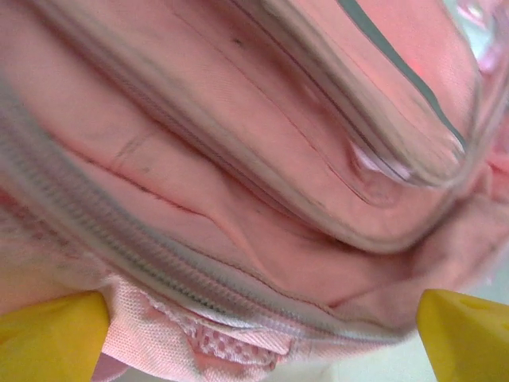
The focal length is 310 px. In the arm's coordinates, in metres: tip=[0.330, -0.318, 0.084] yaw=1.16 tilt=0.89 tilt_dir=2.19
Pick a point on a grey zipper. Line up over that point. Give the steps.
Grey zipper: pixel (144, 267)
Where the gripper would land: (260, 305)
Offset right in the image ≈ -0.034 m
Offset up in the image ≈ 0.010 m
Image right, in the arm's axes = (cos(yaw), sin(yaw)) = (cos(1.16), sin(1.16)) = (0.399, 0.917)
Image up, in the arm's axes = (-sin(yaw), cos(yaw)) = (-0.917, 0.399)
Move = offset right × image right + offset up × image up = -0.034 × (0.399, 0.917) + 0.010 × (-0.917, 0.399) = (-0.023, -0.027) m
Goal = tip + move = (0.330, -0.318) + (-0.023, -0.027) = (0.307, -0.345) m
Distance to move = √((-0.023)² + (-0.027)²) = 0.035 m
Lined up before the move (within 0.02 m)? 0.035 ≥ 0.02, so no
